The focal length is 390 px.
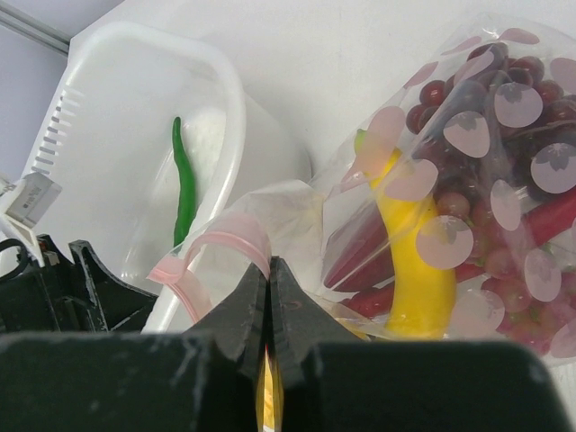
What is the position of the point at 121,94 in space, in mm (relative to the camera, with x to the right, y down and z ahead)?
(-187, -136, 428)

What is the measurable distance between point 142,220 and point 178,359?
0.512m

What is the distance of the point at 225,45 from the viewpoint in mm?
487

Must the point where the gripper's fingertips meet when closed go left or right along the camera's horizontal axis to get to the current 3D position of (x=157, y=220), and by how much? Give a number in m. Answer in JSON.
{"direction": "left", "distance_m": 0.160}

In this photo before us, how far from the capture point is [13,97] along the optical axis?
690 millimetres

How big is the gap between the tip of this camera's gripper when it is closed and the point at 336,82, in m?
0.291

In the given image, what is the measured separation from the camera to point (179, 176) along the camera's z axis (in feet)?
1.601

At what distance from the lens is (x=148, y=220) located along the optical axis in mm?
503

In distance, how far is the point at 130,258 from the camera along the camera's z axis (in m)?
0.510

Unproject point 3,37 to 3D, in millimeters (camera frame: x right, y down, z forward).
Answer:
(-520, -325, 687)

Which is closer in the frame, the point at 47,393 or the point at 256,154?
the point at 47,393

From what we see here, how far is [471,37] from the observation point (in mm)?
329

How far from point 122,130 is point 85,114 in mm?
44

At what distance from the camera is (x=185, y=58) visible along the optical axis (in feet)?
1.042

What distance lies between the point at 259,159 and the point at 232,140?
0.043m

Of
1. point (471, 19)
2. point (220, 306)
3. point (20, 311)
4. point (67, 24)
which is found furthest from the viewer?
point (67, 24)

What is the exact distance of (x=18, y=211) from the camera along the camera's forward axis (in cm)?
29.2

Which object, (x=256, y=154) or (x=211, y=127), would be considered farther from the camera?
(x=211, y=127)

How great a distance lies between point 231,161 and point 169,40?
15.3cm

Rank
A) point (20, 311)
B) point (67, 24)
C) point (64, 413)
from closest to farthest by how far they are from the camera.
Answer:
point (64, 413), point (20, 311), point (67, 24)

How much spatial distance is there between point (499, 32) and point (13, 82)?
30.51 inches

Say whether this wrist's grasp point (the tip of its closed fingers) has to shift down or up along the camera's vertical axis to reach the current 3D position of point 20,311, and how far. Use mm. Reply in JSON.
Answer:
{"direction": "down", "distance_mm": 49}

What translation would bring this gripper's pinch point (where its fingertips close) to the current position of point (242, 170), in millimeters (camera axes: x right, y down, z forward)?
(-22, -51, 117)

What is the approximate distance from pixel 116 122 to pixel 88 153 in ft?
0.159

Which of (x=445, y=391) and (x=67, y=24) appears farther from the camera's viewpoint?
(x=67, y=24)

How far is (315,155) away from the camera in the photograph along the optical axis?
0.386 m

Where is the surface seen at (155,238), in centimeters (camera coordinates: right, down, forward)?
(-17.1, 2.8, 49.0)
